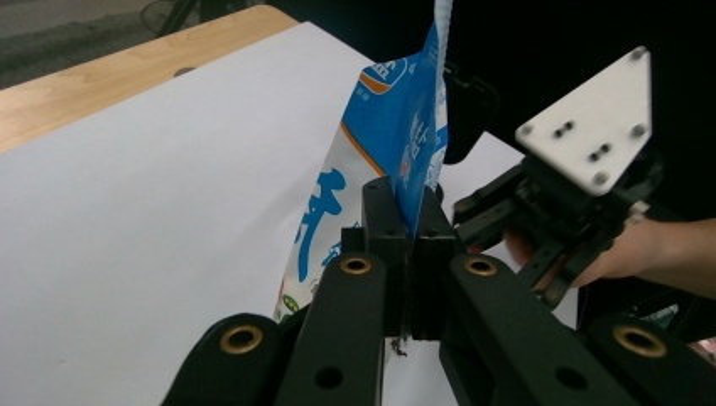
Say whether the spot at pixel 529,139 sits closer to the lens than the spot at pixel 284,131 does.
yes
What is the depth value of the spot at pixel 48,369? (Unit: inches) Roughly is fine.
Looks like 8 inches.
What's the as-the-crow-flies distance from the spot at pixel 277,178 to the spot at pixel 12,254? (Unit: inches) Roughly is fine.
About 8 inches apart.
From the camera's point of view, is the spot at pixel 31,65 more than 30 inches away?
yes
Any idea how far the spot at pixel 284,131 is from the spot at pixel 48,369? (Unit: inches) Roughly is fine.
I get 11 inches.
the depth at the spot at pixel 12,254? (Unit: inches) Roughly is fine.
10 inches from the camera.
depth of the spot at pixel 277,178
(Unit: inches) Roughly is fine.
Depth: 14 inches.
